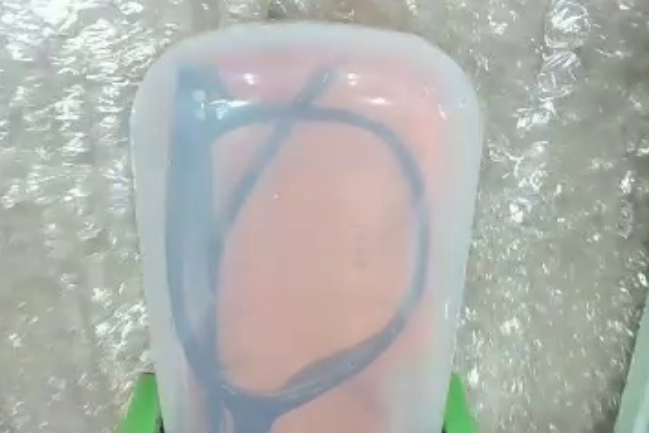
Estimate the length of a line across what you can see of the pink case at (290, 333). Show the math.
Actual size: about 5.8 cm
Opposite edges: (153, 333), (455, 333)
Apparent size = 455 - 153 = 302 px
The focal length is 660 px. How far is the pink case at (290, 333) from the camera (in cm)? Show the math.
Distance from the camera = focal length * actual size / apparent size = 660 * 5.8 / 302 = 12.7 cm
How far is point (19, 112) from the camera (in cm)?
13.4
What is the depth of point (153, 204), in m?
0.116
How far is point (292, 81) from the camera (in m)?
0.111
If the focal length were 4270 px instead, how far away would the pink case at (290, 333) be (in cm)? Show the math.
Distance from the camera = focal length * actual size / apparent size = 4270 * 5.8 / 302 = 82.0 cm
